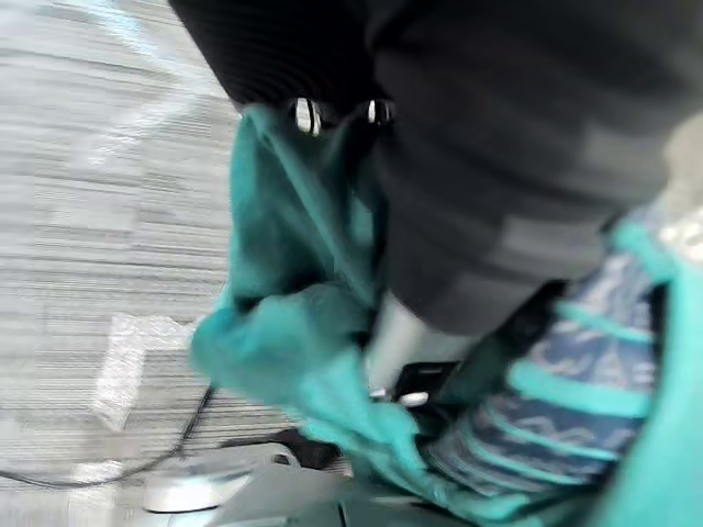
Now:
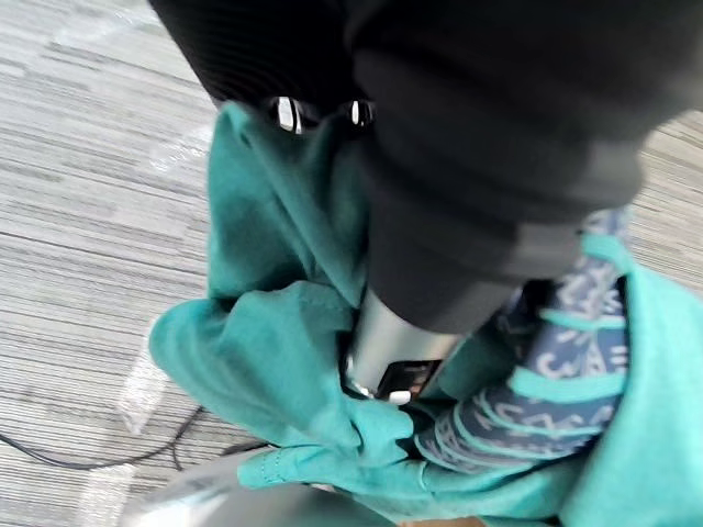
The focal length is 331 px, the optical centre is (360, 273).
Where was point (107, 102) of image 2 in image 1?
[25, 97]
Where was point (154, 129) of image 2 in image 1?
[81, 119]
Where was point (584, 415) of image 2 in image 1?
moved
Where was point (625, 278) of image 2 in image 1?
on the gripper
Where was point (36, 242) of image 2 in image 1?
out of view
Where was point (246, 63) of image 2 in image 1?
on the gripper
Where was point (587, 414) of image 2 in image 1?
moved
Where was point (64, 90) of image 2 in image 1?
out of view
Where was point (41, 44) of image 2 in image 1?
out of view
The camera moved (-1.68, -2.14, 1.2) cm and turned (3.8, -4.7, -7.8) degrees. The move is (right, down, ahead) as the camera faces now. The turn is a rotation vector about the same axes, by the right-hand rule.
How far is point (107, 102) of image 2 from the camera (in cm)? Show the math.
Match in image 1: (25, 97)
Lens distortion: small
Without the rotation = (25, 97) rotated by (-3.8, 4.7, 7.8) degrees = (108, 98)
Disparity in y = 98 - 102 = -4 px, too small to triangulate
Estimated depth ~ 74.1 cm
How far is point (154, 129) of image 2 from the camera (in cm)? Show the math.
Match in image 1: (81, 119)
Lens distortion: small
Without the rotation = (81, 119) rotated by (-3.8, 4.7, 7.8) degrees = (151, 122)
Disparity in y = 122 - 129 = -7 px, too small to triangulate
Estimated depth ~ 74.8 cm
